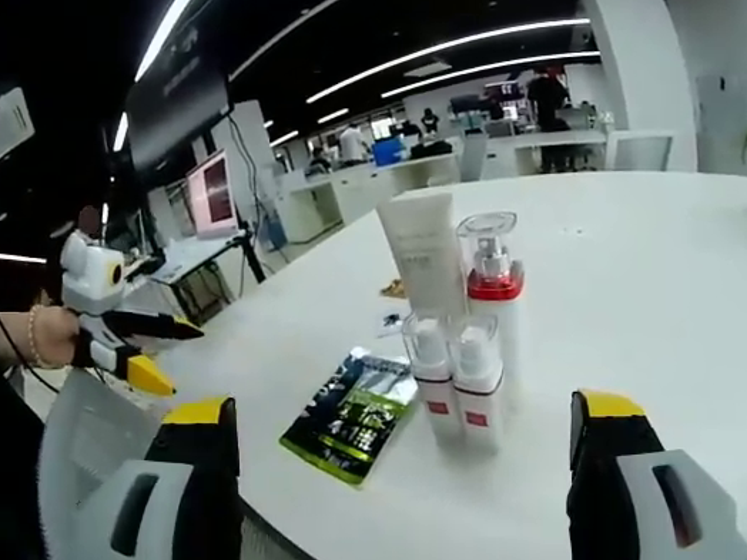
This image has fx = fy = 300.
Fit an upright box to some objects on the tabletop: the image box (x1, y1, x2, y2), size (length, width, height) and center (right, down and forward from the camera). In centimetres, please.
- white squeeze tube: [452, 316, 505, 452], [3.0, 2.5, 12.3], [7.3, 8.5, 18.5] cm

